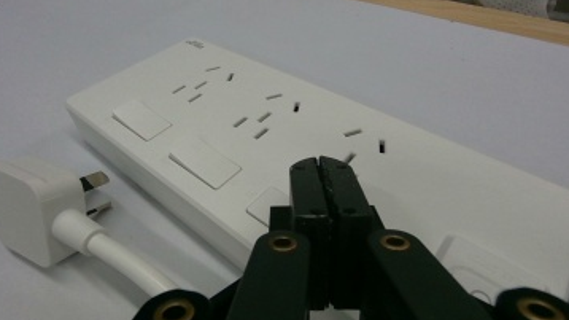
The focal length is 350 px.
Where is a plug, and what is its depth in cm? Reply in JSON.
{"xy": [35, 191], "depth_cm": 11.4}
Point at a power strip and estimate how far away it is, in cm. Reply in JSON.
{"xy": [201, 121], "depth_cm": 15.3}
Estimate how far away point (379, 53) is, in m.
0.24
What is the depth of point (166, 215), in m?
0.15
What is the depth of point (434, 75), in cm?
21.6
